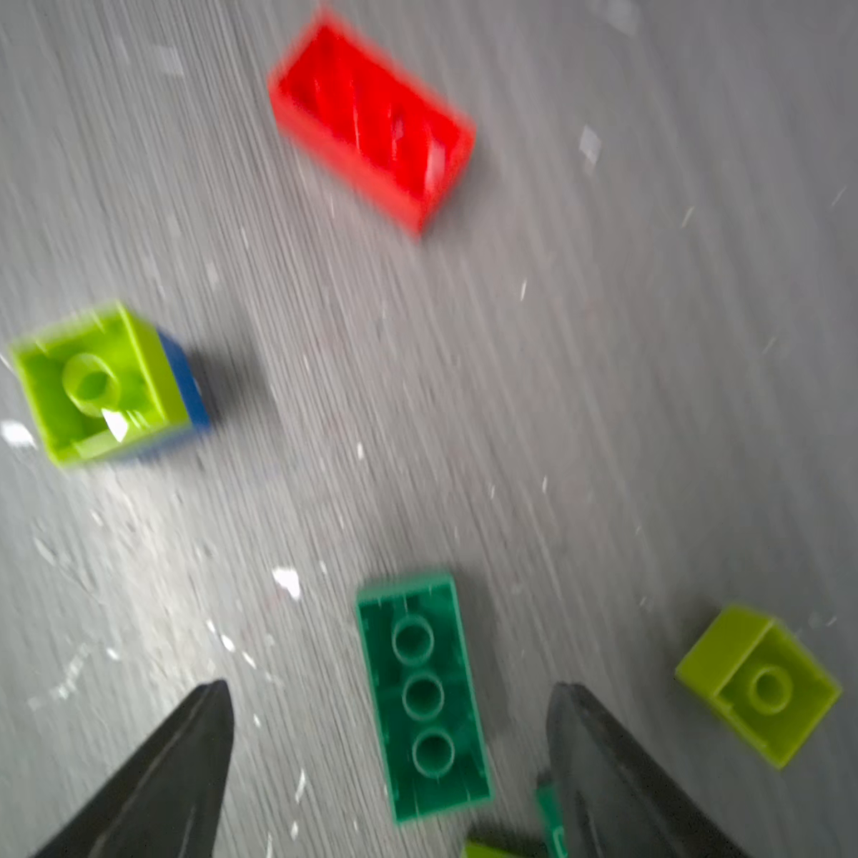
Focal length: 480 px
How far off is the dark green oblong lego brick near column 436, row 766 from whoever took this picture? Use cm.
About 14.7 centimetres from the camera.
My fingers vs the small lime brick near column 746, row 668: how far apart, left to right? Use cm.
Estimate: 11.2 centimetres right.
Would a 8 centimetres advance of the TCP along its approach vector fall short of the lime square brick near column 112, row 395?
No
How far vertically does the lime square brick near column 112, row 395 sit from the gripper's forward line, in the gripper's own frame? Use cm.
Just 3.8 centimetres up.
Distance and direction, both horizontal and vertical, from the gripper's aim to the dark green oblong lego brick near column 436, row 766? Use cm.
Just 1.0 centimetres right and 6.3 centimetres down.
Still short of the small lime brick near column 746, row 668 after the jaws advance 2 centimetres straight ahead?
Yes
Does the lime square brick near column 112, row 395 lie on the left-hand or right-hand side of the gripper?
It's left for the lime square brick near column 112, row 395.
